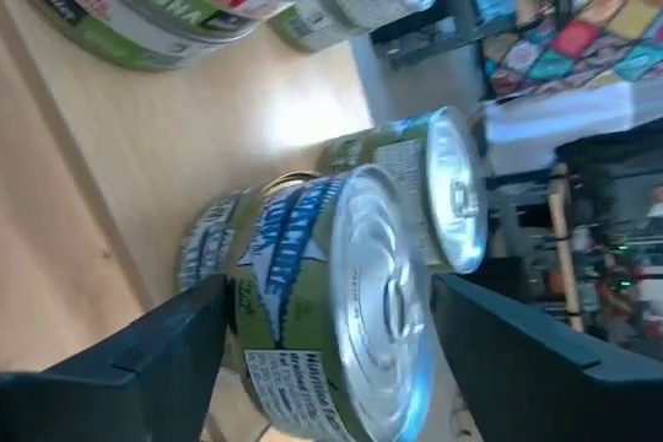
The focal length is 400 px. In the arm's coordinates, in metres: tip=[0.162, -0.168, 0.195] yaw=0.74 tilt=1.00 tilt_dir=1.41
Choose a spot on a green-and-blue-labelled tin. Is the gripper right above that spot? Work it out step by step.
Green-and-blue-labelled tin: at (314, 306)
Where the gripper would land: (49, 293)
Error right in the picture ≈ -0.010 m, after correcting for the viewing angle (in raw pixels, the point is right of the landing spot)
Error up in the picture ≈ -0.004 m
Picture right, in the arm's axes = (cos(yaw), sin(yaw)) = (cos(0.74), sin(0.74)) = (0.738, 0.674)
Picture up, in the arm's axes = (-sin(yaw), cos(yaw)) = (-0.674, 0.738)
Move = error right × picture right + error up × picture up = -0.010 × (0.738, 0.674) + (-0.004) × (-0.674, 0.738) = (-0.005, -0.010) m
Target = tip + move = (0.162, -0.168) + (-0.005, -0.010) = (0.157, -0.178) m
Length of the move = √((-0.005)² + (-0.010)²) = 0.011 m
Lined up (within 0.02 m)? 0.011 < 0.02, so yes
